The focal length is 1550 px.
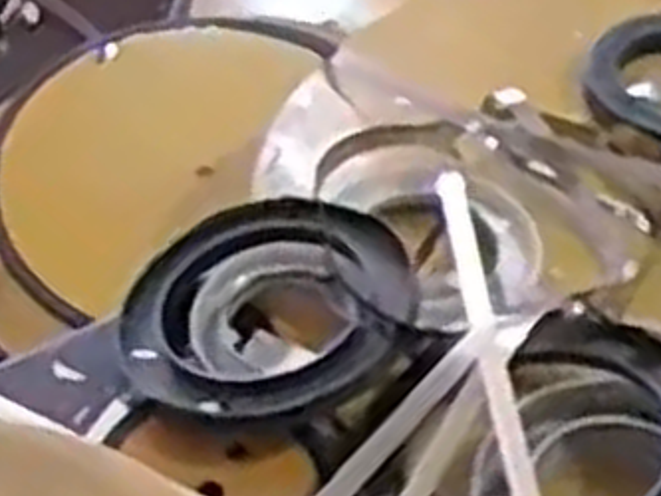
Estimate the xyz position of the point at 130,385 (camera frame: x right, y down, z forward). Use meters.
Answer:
(-0.101, 0.070, 0.780)

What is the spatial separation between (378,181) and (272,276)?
9.9cm

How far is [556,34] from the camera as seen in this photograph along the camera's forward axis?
966mm

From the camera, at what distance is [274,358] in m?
0.766

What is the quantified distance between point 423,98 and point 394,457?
0.991 ft

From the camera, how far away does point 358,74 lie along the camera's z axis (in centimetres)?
95.8

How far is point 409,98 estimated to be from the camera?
960 mm

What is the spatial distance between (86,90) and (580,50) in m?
0.322

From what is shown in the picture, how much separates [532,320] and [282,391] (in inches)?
4.88

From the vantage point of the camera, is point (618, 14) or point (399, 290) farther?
point (618, 14)

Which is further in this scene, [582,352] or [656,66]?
[656,66]

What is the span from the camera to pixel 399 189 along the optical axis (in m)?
0.873

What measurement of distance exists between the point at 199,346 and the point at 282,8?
54.7 centimetres

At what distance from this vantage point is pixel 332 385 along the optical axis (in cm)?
74.3

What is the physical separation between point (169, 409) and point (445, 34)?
0.334m

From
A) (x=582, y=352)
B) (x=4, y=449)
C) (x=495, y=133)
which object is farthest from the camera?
(x=495, y=133)

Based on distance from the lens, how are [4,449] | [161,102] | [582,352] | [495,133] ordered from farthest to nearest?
1. [161,102]
2. [495,133]
3. [582,352]
4. [4,449]

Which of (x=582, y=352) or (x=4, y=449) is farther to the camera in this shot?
(x=582, y=352)

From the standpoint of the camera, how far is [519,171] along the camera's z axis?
0.903 metres

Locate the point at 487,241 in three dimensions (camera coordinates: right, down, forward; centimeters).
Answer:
(8.1, -0.4, 82.5)

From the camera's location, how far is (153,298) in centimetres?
80.8

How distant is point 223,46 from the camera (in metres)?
1.059

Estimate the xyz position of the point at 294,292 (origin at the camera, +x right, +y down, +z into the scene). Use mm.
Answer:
(-19, 23, 801)
